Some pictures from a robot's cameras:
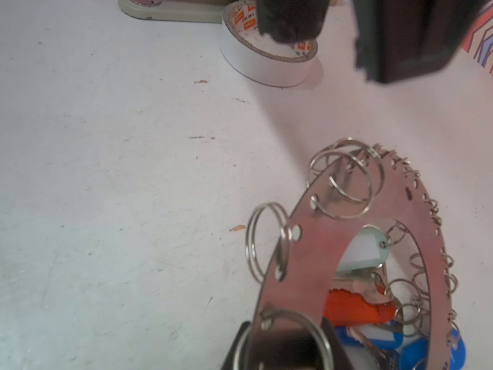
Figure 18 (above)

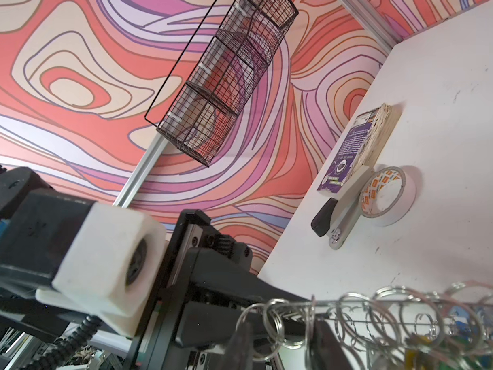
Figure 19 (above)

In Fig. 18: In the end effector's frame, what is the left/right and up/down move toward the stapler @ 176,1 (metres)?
left: 0.090 and up: 0.112
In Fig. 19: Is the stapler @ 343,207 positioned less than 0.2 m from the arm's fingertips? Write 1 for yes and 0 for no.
0
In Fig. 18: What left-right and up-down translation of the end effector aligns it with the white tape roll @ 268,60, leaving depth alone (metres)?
left: 0.006 and up: 0.069
